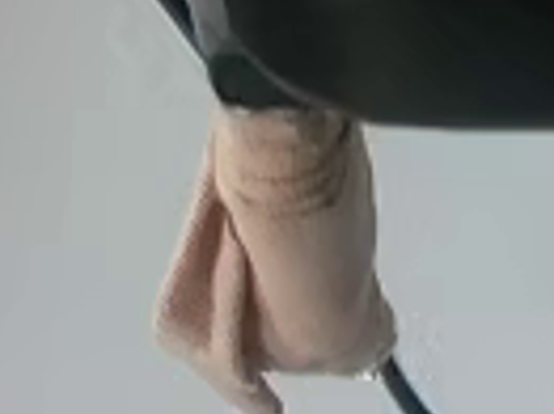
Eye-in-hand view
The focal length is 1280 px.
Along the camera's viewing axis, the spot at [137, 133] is 417 millimetres out.
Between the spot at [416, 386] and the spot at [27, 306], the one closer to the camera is the spot at [416, 386].
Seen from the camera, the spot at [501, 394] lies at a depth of 309 millimetres.
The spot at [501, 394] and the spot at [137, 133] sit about 161 millimetres from each other.
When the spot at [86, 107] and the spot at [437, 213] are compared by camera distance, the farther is the spot at [86, 107].
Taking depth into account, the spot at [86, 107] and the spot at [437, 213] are 141 millimetres apart.
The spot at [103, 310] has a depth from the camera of 382 millimetres.
